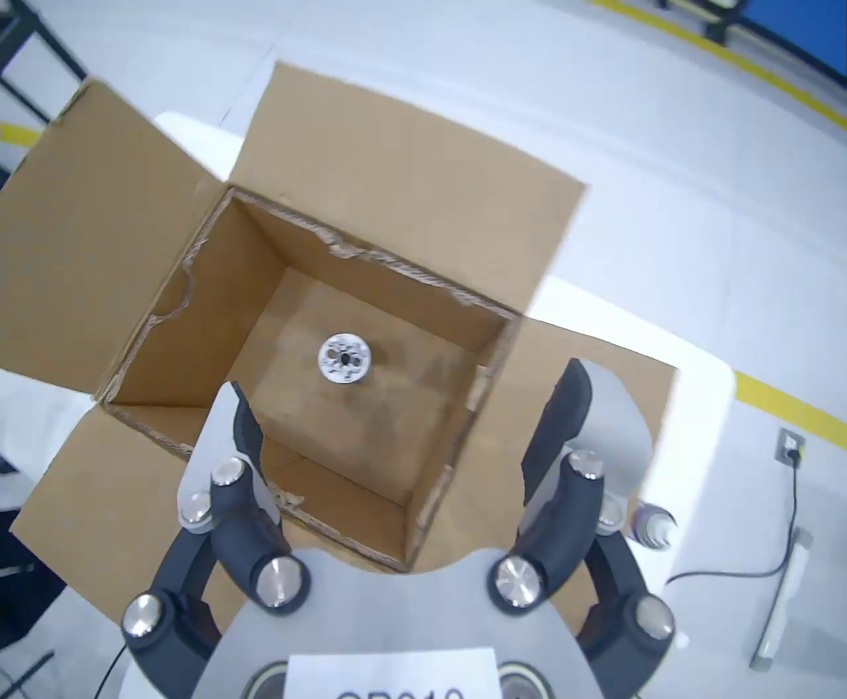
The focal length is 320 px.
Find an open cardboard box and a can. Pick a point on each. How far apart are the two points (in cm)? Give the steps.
Open cardboard box: pixel (403, 200), depth ≈ 28.0 cm
Can: pixel (651, 525), depth ≈ 29.9 cm
Gap in the image plane ≈ 38.8 cm
Depth gap = 29.9 - 28.0 = 1.9 cm
Distance = sqrt(gap in the image plane^2 + depth gap^2) = sqrt(38.8^2 + 1.9^2) = 38.8 cm
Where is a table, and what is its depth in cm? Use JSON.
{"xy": [615, 323], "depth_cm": 44.0}
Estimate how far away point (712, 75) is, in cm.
129.1
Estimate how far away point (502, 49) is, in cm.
129.8
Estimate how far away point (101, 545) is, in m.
0.222
